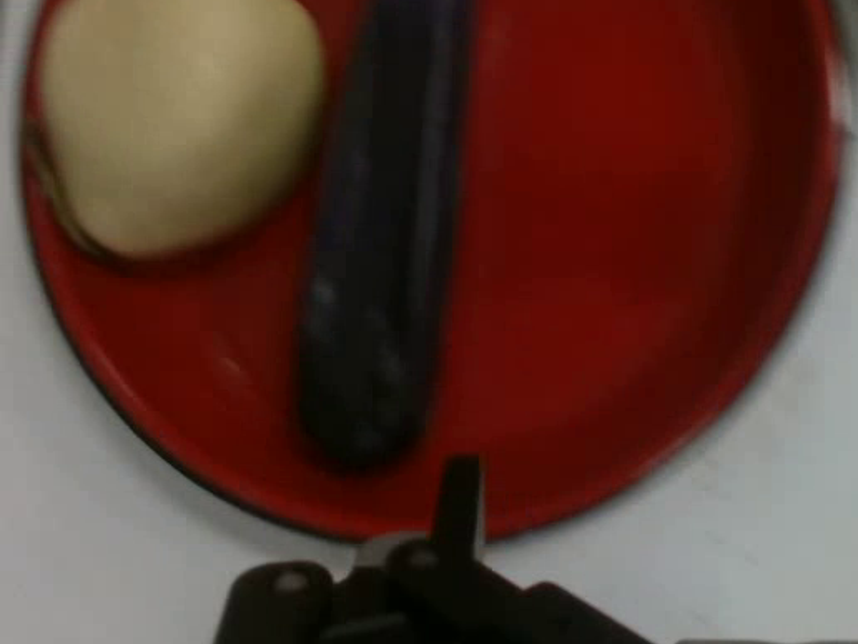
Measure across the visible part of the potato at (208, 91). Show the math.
True size: about 7.9 cm
Edge pixels: (43, 111), (324, 78)
Size in the image = sqrt((324 - 43)^2 + (111 - 78)^2) = 283 px
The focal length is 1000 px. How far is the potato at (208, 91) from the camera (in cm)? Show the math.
Distance from the camera = focal length * true size / size in the image = 1000 * 7.9 / 283 = 27.9 cm
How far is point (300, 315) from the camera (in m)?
0.29
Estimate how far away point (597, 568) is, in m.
0.31
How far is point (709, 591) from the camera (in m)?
0.30
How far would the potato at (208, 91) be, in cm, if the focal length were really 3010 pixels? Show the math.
Distance from the camera = focal length * true size / size in the image = 3010 * 7.9 / 283 = 84.0 cm
